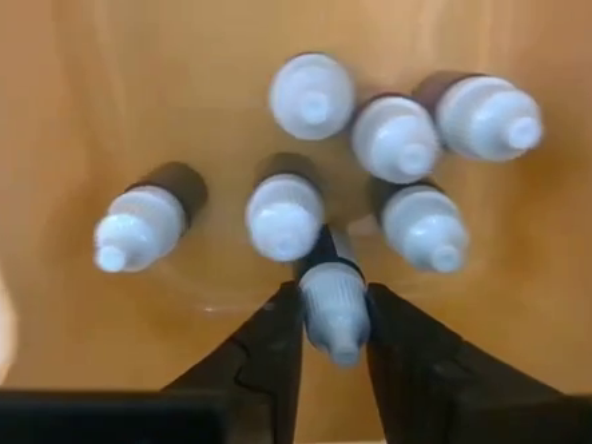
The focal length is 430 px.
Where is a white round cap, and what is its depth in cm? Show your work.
Pixel: (312, 95)
Edge pixels: (282, 67), (343, 128)
Span in pixels = sqrt((343 - 282)**2 + (128 - 67)**2) = 86 px
True span ~ 1.7 cm
Distance from the camera = focal length * true span / span in pixels = 430 * 1.7 / 86 = 8.5 cm
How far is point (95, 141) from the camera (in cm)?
12.4
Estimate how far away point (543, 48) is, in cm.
10.6
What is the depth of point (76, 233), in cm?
11.8
